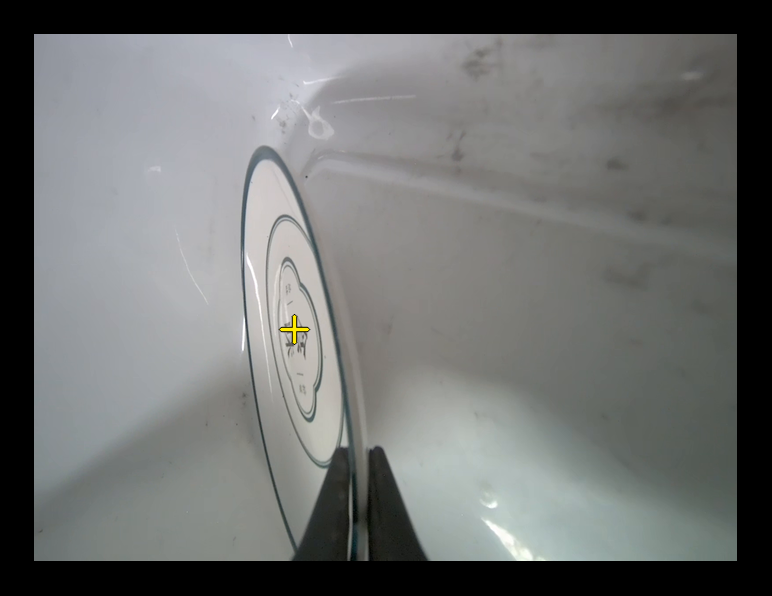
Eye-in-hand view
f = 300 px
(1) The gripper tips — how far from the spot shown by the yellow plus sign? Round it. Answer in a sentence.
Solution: I'd put it at 0.09 m.
